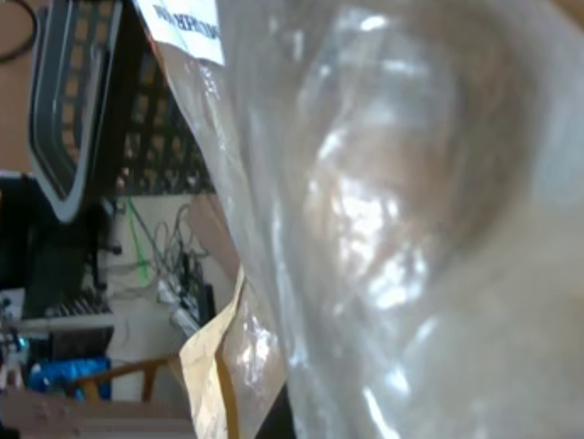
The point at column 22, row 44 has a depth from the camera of 72.8 centimeters.
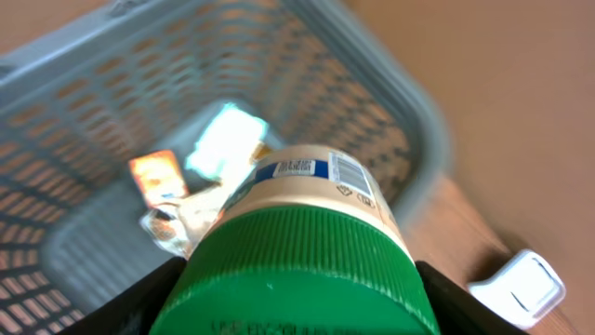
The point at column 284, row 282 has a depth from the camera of 6.2 centimeters.
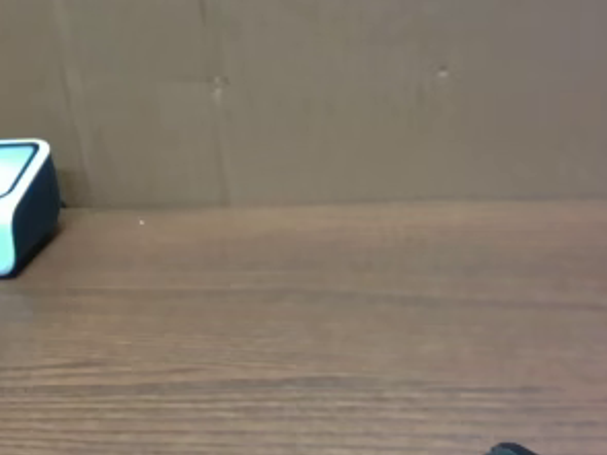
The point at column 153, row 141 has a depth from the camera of 64.3 centimeters.
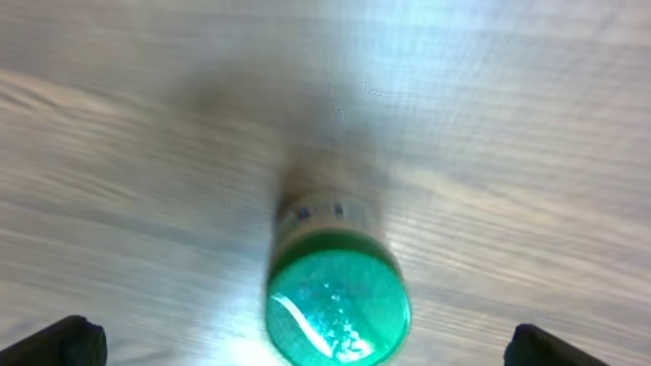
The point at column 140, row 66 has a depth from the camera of 20.9 centimeters.
